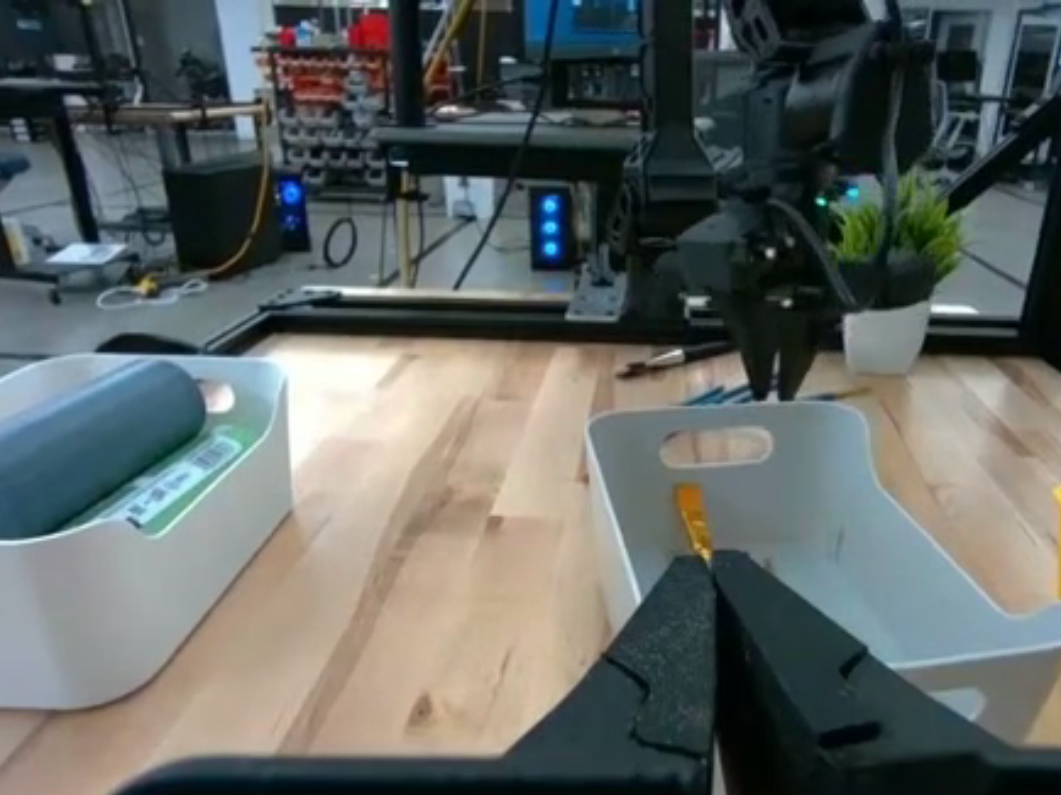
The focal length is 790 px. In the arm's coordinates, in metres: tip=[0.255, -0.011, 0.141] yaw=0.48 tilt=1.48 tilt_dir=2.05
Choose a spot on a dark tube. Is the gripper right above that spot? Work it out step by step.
Dark tube: at (74, 441)
Where the gripper would land: below the picture
Offset right in the picture ~ -0.257 m
Offset up in the picture ~ 0.226 m
Picture right, in the arm's axes = (cos(yaw), sin(yaw)) = (cos(0.48), sin(0.48)) = (0.887, 0.462)
Picture up, in the arm's axes = (-sin(yaw), cos(yaw)) = (-0.462, 0.887)
Move = offset right * picture right + offset up * picture up = -0.257 * (0.887, 0.462) + 0.226 * (-0.462, 0.887) = (-0.332, 0.082) m
Goal = tip + move = (0.255, -0.011) + (-0.332, 0.082) = (-0.077, 0.071) m
Distance to move = sqrt((-0.332)**2 + 0.082**2) = 0.342 m
Lined up (within 0.02 m)? 0.342 >= 0.02, so no
